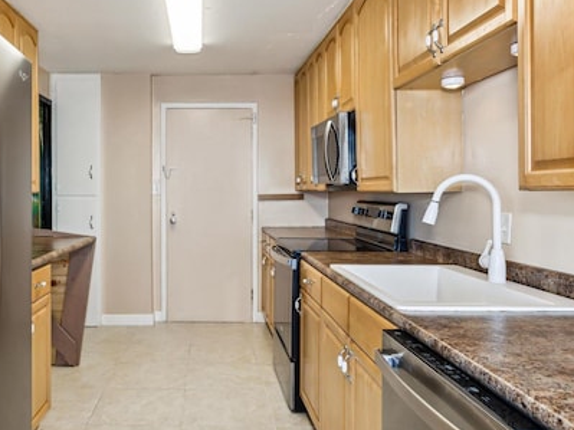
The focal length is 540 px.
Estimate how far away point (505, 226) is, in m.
1.950
